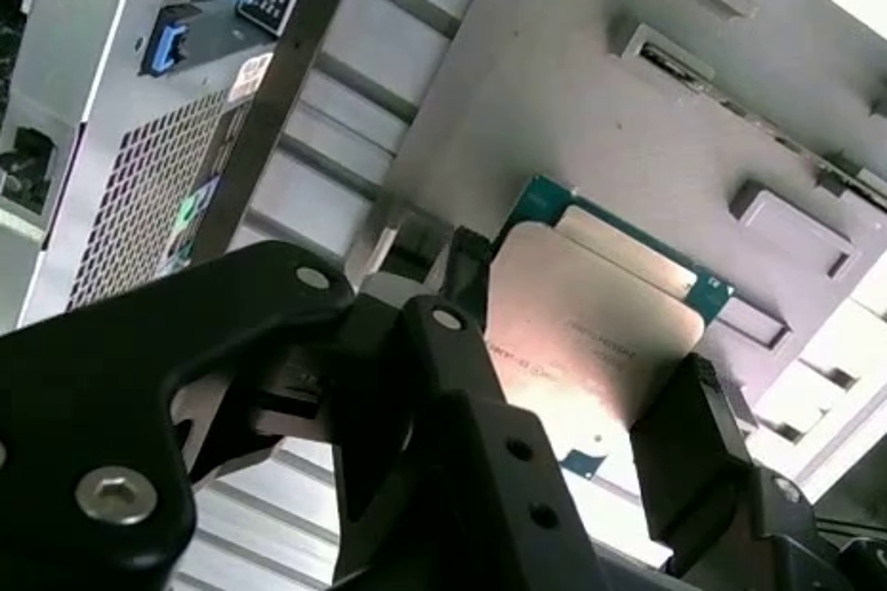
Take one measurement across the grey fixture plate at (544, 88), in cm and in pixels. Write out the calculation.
Physical size ≈ 21.5 cm
Opposite edges: (470, 11), (882, 250)
Size in pixels = √((882 − 470)² + (250 − 11)²) = 476 px
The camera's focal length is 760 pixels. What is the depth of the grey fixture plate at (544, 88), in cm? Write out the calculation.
Depth = focal length × physical size ÷ size in pixels = 760 × 21.5 ÷ 476 = 34.3 cm
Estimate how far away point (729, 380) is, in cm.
38.5
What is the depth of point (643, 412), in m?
0.156
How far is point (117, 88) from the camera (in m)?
0.177
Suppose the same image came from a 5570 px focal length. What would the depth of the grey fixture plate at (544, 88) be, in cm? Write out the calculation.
Depth = focal length × physical size ÷ size in pixels = 5570 × 21.5 ÷ 476 = 251.6 cm
